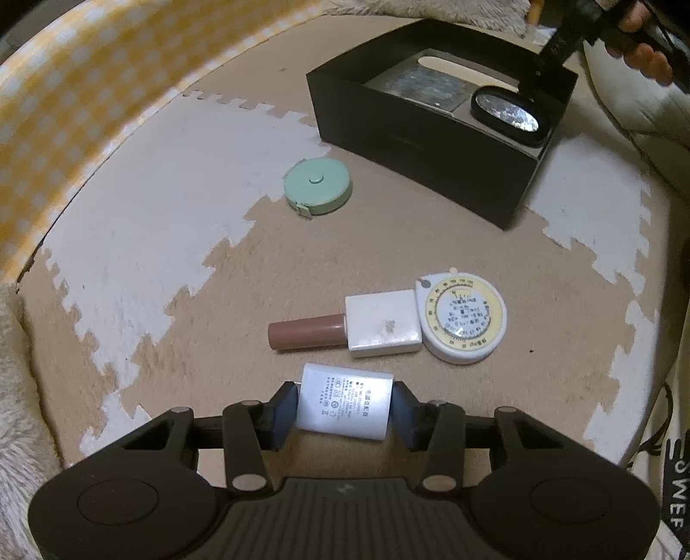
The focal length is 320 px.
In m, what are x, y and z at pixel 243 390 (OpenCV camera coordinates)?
(-0.062, 0.047, 0.187)

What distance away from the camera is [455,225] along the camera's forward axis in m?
0.21

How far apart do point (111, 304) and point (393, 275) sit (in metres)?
0.23

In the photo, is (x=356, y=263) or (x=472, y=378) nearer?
(x=472, y=378)

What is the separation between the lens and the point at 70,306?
23.2 cm

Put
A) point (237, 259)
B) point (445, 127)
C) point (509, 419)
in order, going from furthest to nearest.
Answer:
point (237, 259) → point (445, 127) → point (509, 419)

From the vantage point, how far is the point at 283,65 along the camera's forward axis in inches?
12.78

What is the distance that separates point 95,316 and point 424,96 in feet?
1.18

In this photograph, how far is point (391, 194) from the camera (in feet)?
0.74

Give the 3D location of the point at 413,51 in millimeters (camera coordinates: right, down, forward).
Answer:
(76, -287, 258)

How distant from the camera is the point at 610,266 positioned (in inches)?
7.24

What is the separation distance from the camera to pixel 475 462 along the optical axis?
15.7cm

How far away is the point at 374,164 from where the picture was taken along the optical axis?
9.33 inches

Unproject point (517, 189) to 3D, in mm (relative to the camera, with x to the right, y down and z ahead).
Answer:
(106, -76, 165)

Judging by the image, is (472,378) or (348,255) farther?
(348,255)

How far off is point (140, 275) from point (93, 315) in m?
0.06

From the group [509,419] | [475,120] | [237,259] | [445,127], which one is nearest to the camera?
[509,419]

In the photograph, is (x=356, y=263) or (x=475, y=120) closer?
(x=356, y=263)

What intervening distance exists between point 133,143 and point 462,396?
460 millimetres

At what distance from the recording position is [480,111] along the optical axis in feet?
0.76

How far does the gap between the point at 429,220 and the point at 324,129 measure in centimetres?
11.9

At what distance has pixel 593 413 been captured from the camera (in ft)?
0.50

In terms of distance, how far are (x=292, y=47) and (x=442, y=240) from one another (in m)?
0.40
